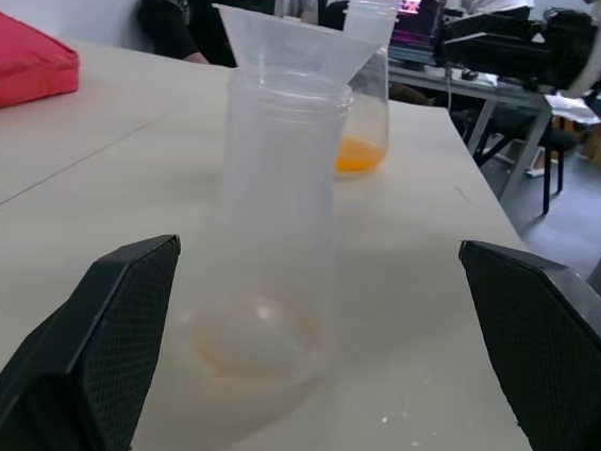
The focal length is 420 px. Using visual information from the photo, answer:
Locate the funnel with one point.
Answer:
(288, 45)

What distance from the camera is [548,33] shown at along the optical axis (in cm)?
30.4

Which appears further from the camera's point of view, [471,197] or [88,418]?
[471,197]

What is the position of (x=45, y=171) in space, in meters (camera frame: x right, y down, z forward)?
(-0.215, -0.045, 0.347)

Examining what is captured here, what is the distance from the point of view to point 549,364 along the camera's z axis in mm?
69

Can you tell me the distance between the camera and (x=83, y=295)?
66mm

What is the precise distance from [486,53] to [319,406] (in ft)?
0.887

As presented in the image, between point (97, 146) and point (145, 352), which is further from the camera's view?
point (97, 146)

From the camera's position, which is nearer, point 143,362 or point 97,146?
point 143,362

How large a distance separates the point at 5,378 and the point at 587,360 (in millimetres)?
82

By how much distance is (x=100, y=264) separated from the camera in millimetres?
74

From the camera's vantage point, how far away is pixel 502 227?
0.411 metres

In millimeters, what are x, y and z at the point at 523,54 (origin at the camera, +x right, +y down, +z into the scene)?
(162, -124, 306)

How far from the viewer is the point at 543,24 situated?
30.6 centimetres

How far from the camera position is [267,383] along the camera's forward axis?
199mm

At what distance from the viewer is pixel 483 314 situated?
9.3 centimetres

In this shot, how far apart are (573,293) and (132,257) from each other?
7.6 centimetres
